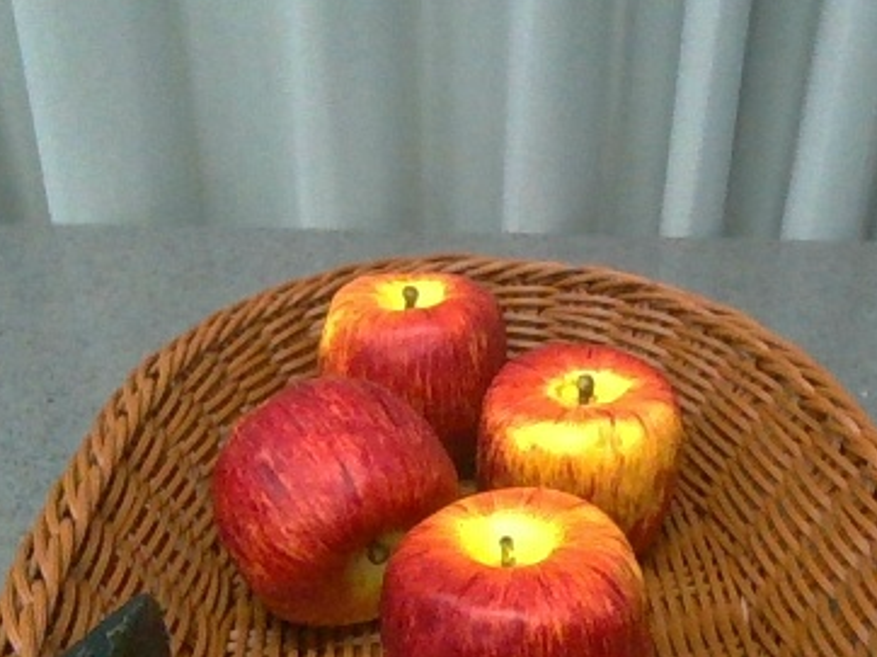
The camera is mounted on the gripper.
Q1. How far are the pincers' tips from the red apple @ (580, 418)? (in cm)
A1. 18.9 centimetres

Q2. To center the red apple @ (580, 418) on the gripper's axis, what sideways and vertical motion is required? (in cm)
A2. right: 2.4 centimetres; down: 7.9 centimetres

